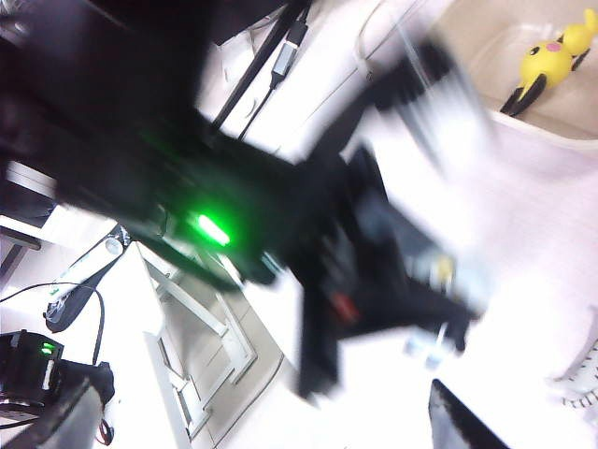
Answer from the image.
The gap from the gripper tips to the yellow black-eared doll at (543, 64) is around 29 cm.
